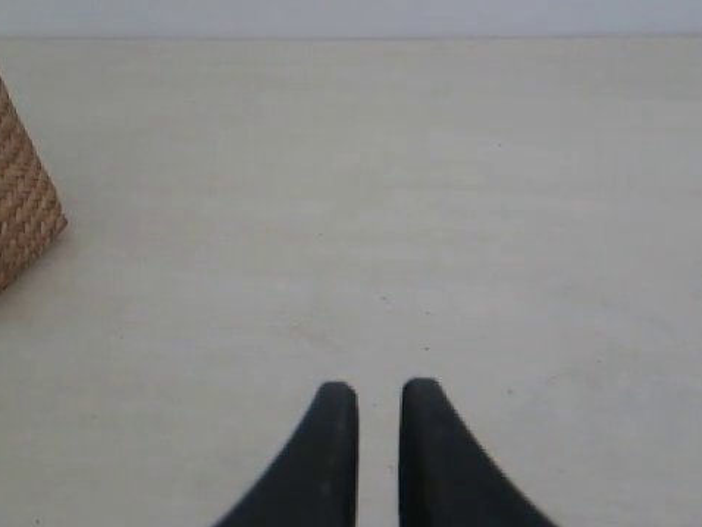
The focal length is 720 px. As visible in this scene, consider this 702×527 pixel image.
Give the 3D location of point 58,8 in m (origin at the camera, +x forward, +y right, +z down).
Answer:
(0.751, -0.299, -0.262)

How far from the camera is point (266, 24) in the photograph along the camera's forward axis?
2.290ft

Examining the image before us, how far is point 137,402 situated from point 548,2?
47.0cm

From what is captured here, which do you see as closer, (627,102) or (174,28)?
(627,102)

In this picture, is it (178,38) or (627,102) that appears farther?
(178,38)

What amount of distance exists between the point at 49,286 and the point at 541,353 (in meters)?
0.290

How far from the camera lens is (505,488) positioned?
0.085 meters

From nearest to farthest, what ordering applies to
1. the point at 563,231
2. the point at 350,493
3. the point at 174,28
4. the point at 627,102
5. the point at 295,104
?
the point at 350,493, the point at 563,231, the point at 627,102, the point at 295,104, the point at 174,28

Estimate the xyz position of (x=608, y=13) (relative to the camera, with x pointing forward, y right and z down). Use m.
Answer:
(0.602, 0.218, -0.212)

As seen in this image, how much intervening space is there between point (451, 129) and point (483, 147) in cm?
3.6

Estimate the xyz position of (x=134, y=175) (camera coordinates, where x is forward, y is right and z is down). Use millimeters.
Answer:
(534, -157, -64)

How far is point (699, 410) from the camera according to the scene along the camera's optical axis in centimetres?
31.5

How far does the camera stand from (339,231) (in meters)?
0.449

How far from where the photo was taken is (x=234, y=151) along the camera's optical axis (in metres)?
0.544

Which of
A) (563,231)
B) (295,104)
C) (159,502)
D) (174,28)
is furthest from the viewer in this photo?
(174,28)

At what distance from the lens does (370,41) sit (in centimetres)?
67.3

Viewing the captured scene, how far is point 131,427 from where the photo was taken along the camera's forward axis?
352 millimetres

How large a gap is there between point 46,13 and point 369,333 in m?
0.583

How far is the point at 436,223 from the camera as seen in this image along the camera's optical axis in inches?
17.38

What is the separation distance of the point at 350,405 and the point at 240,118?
50.4cm

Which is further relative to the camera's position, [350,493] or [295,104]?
[295,104]

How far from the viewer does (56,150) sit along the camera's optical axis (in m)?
0.579

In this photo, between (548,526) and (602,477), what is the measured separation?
243mm
